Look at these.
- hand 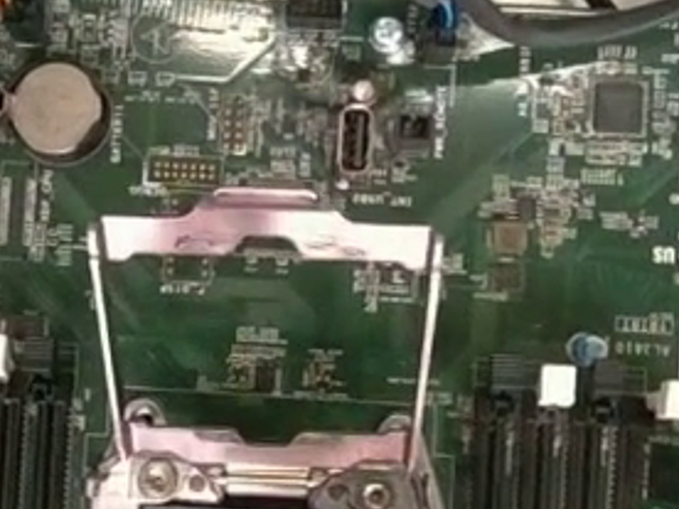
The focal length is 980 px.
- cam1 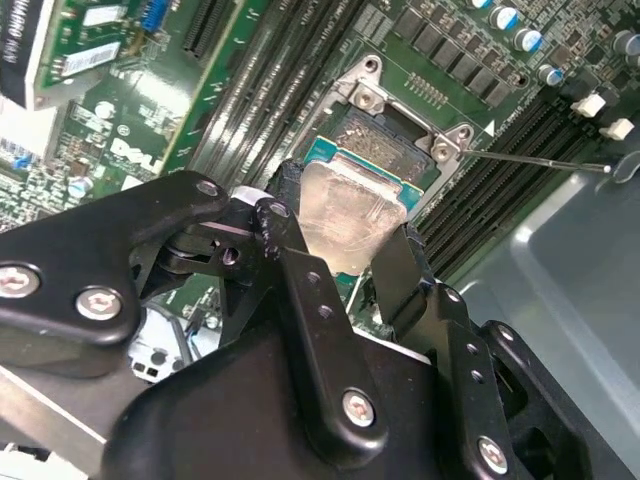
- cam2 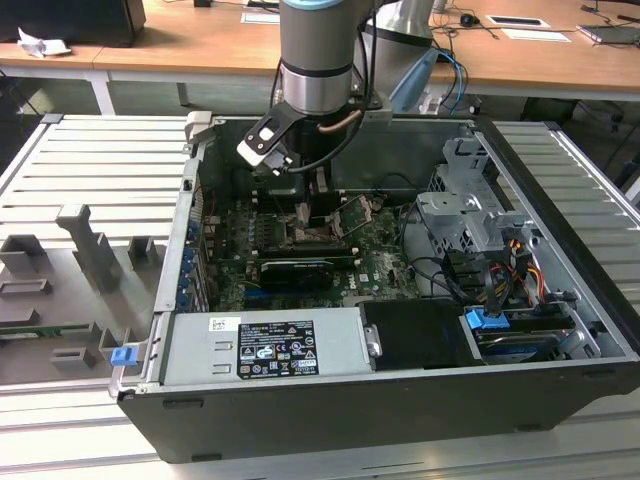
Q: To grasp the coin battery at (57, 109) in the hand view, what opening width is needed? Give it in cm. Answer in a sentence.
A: I'd estimate 2.4 cm.
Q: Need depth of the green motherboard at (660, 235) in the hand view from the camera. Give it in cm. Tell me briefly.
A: Somewhere near 21.2 cm.
